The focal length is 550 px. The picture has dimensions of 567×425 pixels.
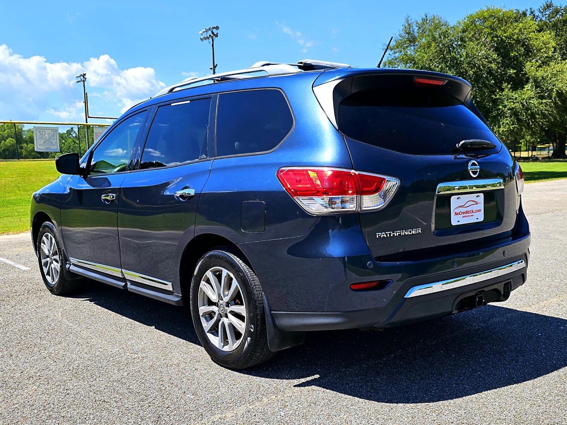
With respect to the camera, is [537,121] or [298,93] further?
[537,121]

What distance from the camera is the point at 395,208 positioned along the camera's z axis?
3123 mm

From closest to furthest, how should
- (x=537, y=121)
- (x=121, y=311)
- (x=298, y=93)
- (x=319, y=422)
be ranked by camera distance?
(x=319, y=422)
(x=298, y=93)
(x=121, y=311)
(x=537, y=121)

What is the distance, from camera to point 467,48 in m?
26.5

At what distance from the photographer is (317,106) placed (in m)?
3.28

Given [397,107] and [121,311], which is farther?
[121,311]

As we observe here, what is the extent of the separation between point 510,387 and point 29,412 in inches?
109

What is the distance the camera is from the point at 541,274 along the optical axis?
6.16m

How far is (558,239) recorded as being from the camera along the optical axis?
8453 mm

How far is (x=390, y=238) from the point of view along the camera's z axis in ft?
10.2

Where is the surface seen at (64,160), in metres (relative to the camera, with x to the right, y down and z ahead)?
(-2.05, -0.49, 5.14)

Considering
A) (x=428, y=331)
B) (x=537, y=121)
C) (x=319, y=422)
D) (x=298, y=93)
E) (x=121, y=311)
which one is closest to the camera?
(x=319, y=422)

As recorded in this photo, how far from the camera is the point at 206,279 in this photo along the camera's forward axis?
3742 mm

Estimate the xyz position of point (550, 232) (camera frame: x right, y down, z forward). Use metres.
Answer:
(4.43, 0.33, 9.13)

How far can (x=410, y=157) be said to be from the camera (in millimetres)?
3230

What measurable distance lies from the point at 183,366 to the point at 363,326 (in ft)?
4.38

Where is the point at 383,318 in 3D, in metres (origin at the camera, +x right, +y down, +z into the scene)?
(0.56, 0.60, 3.11)

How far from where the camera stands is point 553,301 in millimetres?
5070

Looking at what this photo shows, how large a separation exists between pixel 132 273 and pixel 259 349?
60.0 inches

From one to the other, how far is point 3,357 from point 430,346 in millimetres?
3049

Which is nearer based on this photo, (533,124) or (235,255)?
(235,255)

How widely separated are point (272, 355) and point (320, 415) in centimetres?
65

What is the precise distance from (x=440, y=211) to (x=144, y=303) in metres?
3.23
